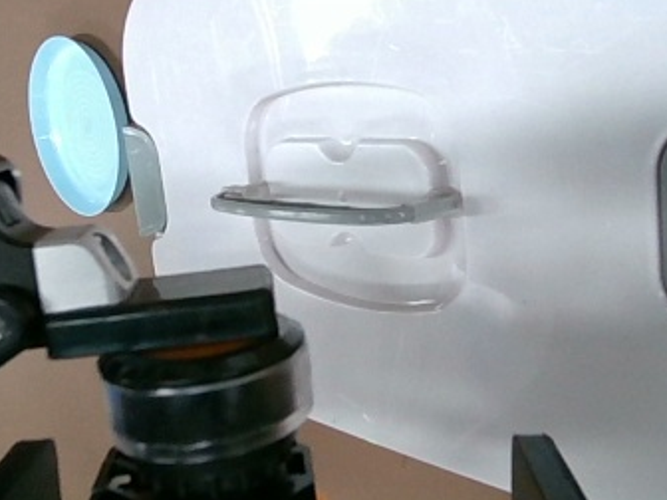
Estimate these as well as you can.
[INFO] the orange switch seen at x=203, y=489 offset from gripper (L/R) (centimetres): 2.4 to the left
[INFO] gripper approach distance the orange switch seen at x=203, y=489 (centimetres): 3.8
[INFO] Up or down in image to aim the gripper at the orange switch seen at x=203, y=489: down
